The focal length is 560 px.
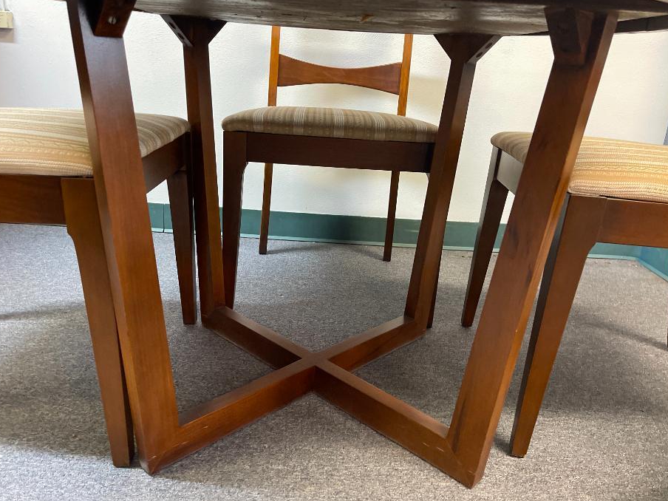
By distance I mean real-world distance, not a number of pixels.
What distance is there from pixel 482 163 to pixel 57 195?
5.61 feet

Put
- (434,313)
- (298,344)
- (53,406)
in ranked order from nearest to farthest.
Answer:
(53,406), (298,344), (434,313)

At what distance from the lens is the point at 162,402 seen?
0.85 m

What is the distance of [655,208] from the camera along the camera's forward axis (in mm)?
824

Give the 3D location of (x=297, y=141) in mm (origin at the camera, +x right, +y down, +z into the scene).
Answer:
(-86, -254, 1304)

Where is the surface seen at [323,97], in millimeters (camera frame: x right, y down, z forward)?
(-39, -554, 2033)

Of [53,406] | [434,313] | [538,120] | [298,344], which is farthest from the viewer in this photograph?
[434,313]

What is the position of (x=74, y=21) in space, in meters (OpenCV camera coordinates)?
(-0.31, -0.27, 0.66)

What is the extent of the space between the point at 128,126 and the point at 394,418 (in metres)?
0.64

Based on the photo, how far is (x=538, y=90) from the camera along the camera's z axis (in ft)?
6.81

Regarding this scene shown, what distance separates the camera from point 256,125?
4.20 feet

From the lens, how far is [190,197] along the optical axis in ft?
4.09

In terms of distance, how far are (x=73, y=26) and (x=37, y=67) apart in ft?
5.12

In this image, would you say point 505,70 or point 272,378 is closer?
point 272,378

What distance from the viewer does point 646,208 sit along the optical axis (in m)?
0.82

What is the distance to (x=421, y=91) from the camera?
205 centimetres

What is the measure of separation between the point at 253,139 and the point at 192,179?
0.17m

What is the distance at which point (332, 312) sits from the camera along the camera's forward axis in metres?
1.51

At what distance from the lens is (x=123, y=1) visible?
67cm

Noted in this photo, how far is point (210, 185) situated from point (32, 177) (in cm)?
56

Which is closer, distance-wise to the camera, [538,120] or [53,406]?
[538,120]

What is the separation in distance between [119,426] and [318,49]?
60.3 inches

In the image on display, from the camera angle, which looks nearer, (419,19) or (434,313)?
(419,19)
